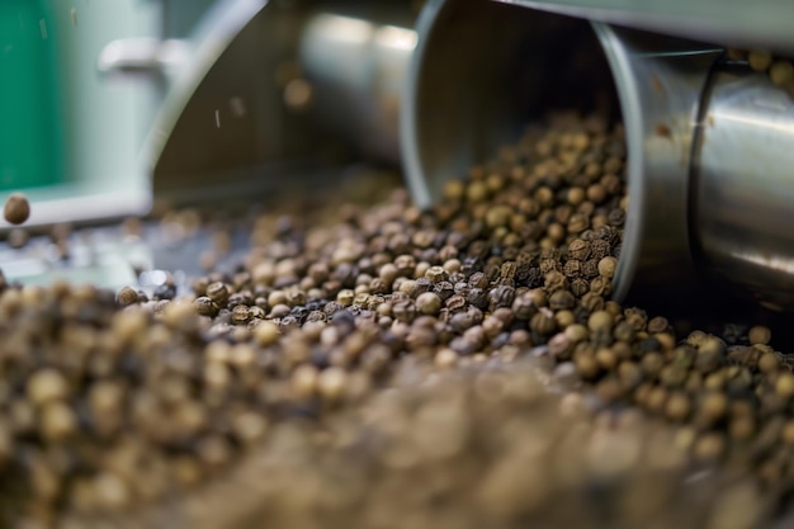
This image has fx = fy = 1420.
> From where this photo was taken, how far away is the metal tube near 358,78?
Estimated at 0.446 m.
